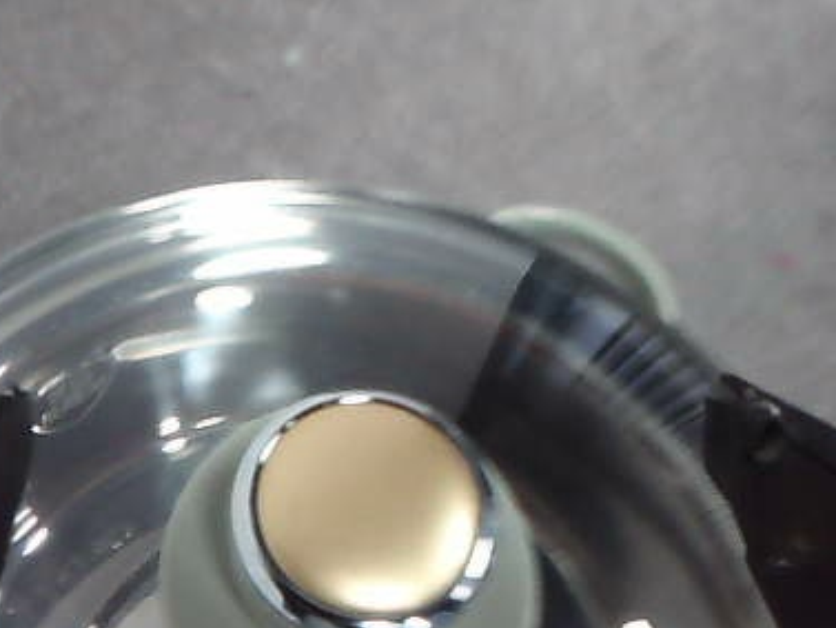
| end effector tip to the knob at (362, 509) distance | 5 cm. |
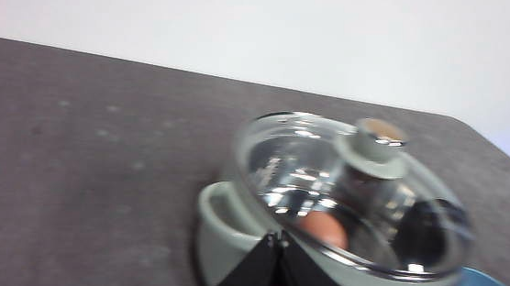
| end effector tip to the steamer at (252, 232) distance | 19 cm. |
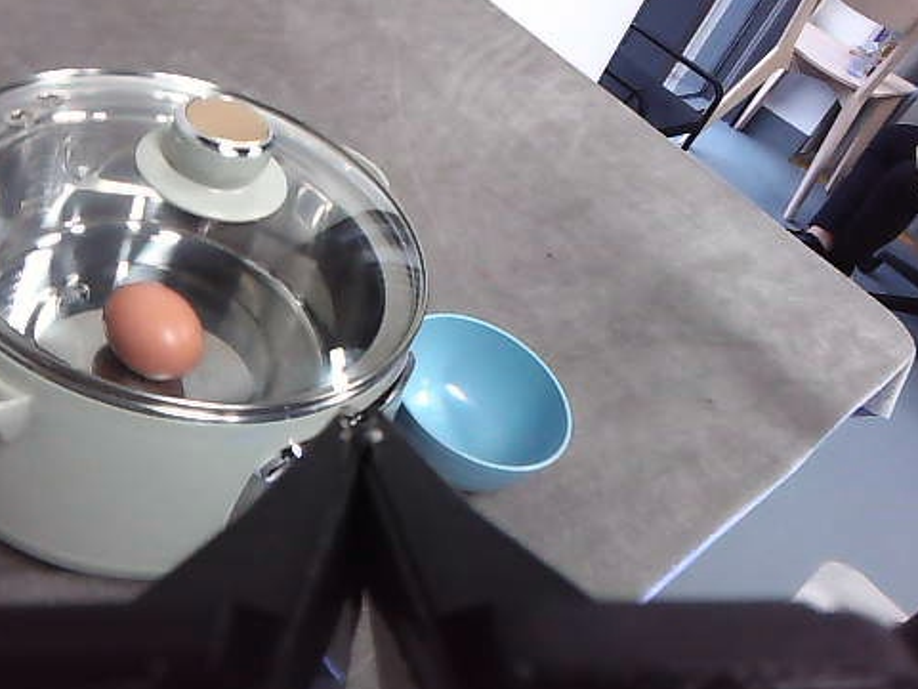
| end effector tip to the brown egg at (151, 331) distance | 32 cm. |
